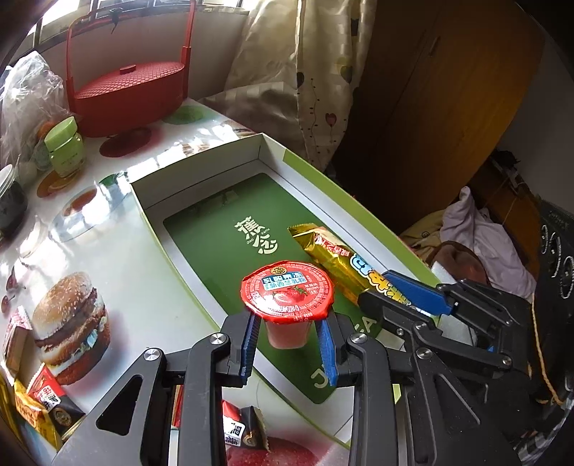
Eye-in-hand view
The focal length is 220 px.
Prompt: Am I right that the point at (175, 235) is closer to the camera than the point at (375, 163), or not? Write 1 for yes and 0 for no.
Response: 1

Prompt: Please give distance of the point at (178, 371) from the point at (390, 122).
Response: 90.7 cm

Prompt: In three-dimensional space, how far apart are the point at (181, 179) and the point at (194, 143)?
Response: 9.5 cm

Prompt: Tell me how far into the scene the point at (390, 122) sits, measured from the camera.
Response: 68.1 cm

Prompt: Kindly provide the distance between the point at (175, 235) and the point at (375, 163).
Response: 86.8 cm

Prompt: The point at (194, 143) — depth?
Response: 24.7 cm

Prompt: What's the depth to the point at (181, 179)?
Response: 18.4 cm

